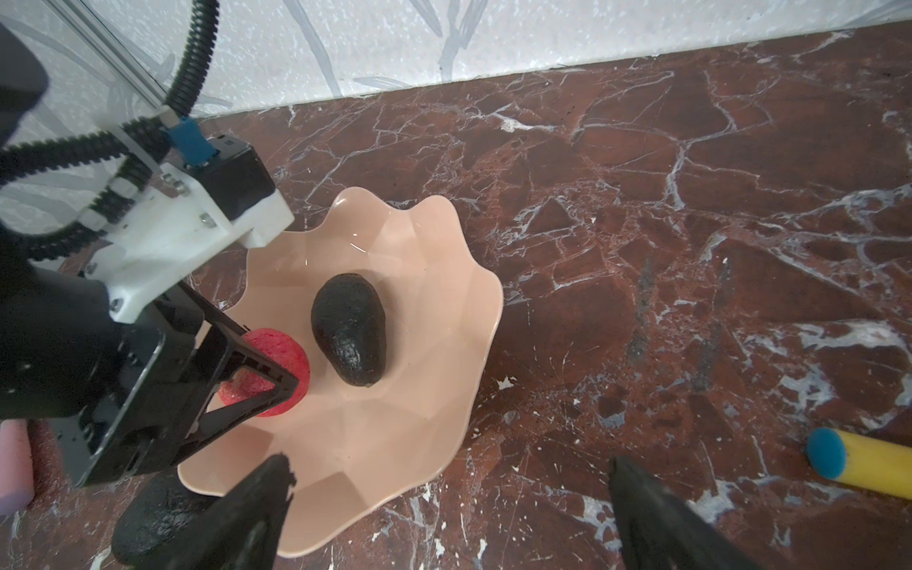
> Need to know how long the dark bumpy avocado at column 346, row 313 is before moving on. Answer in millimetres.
83 mm
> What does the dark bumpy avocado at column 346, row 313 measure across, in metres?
0.055 m
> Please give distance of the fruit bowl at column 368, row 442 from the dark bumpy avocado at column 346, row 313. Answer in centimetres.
9.1 cm
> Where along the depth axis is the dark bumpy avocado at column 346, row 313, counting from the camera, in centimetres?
24.9 cm
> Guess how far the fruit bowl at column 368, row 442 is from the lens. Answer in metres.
0.237 m
